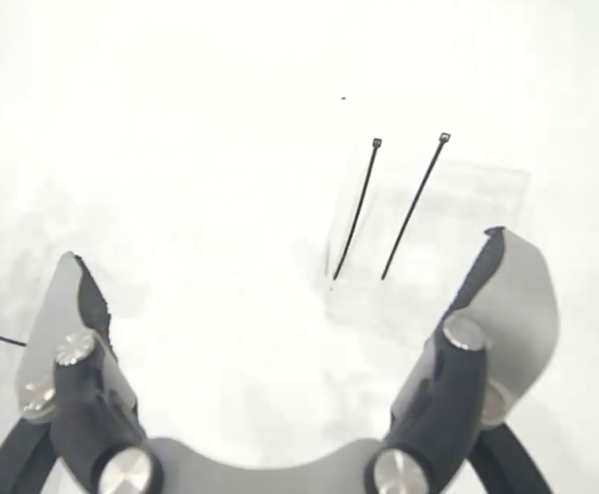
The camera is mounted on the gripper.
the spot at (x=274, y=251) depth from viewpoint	267 millimeters
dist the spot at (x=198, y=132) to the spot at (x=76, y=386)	254 millimeters
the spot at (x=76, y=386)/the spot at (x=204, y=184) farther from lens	the spot at (x=204, y=184)
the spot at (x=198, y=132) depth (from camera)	288 millimeters
